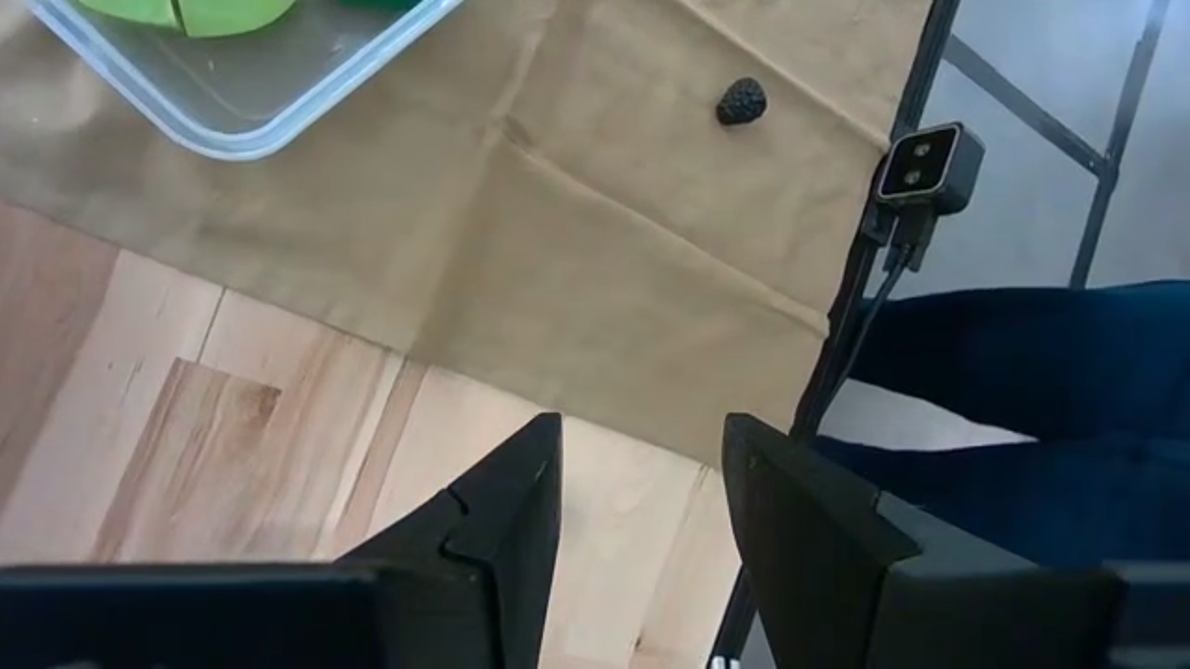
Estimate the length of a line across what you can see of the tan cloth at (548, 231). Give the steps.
Physical span ≈ 39.2 cm
Edge pixels: (86, 231), (852, 231)
Apparent span = 852 - 86 = 766 px
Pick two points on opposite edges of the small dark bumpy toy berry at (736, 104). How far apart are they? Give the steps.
Physical span ≈ 2.8 cm
Edge pixels: (716, 115), (762, 92)
Apparent span = √((762 - 716)² + (115 - 92)²) = 51 px
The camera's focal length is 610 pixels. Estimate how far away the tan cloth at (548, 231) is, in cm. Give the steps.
Depth = focal length × physical span / apparent span = 610 × 39.2 / 766 = 31.2 cm
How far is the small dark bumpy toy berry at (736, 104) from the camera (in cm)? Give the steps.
Depth = focal length × physical span / apparent span = 610 × 2.8 / 51 = 33.5 cm
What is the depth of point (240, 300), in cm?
26.0
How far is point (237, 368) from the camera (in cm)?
26.1
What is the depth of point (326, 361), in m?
0.274
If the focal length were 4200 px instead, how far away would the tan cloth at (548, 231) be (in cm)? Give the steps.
Depth = focal length × physical span / apparent span = 4200 × 39.2 / 766 = 214.9 cm
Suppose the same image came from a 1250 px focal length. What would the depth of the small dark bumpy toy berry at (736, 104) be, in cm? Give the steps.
Depth = focal length × physical span / apparent span = 1250 × 2.8 / 51 = 68.6 cm
